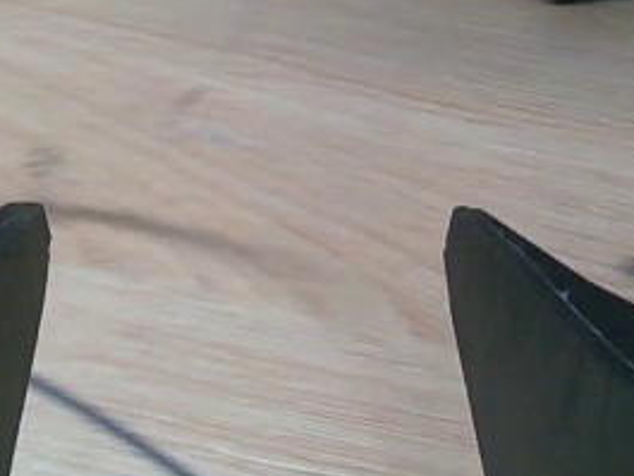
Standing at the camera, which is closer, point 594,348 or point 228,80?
point 594,348

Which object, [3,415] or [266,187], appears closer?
[3,415]

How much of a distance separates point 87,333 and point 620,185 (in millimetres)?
148

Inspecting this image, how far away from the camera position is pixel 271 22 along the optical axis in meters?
0.254

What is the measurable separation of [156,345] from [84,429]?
0.031m

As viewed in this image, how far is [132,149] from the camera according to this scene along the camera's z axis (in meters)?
0.259

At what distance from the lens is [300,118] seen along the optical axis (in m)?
0.255

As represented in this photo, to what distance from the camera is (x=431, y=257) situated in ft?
0.828

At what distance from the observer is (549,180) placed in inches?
9.79

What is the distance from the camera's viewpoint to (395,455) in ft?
0.837

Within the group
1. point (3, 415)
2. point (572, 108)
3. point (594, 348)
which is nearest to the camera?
point (594, 348)

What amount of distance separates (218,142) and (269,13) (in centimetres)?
3.8

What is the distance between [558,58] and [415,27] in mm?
39

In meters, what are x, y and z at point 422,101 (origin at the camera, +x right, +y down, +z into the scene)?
(0.028, -0.037, 0.251)

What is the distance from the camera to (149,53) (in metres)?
0.258

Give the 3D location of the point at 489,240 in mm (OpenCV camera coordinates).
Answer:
(23, 0, 130)

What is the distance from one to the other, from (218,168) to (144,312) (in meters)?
0.044

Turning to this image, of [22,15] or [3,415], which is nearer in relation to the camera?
[3,415]

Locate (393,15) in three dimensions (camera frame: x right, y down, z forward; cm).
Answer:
(2.1, -6.0, 25.1)

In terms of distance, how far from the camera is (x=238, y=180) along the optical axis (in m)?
0.257

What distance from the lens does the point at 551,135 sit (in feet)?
0.814

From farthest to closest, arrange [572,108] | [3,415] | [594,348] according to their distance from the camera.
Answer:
[572,108]
[3,415]
[594,348]
